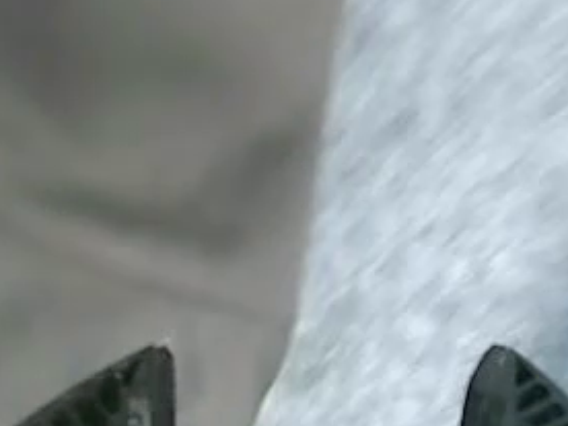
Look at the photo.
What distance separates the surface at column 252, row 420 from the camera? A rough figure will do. It's about 20 cm away.
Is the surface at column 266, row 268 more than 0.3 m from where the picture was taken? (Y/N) N.
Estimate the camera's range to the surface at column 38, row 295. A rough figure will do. Around 19 cm.
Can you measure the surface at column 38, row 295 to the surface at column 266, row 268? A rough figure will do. It comes to 5 cm.
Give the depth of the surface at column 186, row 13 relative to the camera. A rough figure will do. Estimated at 18 cm.
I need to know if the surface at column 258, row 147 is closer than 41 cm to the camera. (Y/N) Y.
